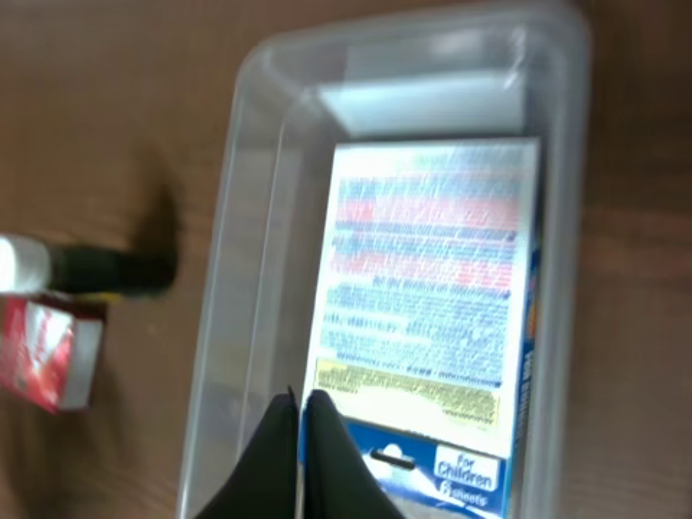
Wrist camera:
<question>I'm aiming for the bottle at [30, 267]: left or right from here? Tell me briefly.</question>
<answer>Left for the bottle.</answer>
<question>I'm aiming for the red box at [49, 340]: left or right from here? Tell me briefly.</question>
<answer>Left for the red box.</answer>
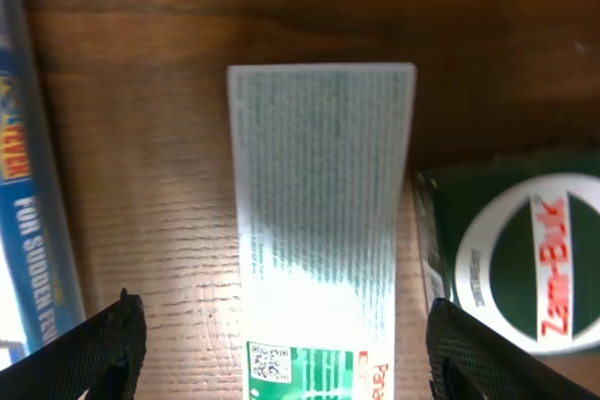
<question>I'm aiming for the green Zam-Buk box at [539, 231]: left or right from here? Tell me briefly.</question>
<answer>Right for the green Zam-Buk box.</answer>
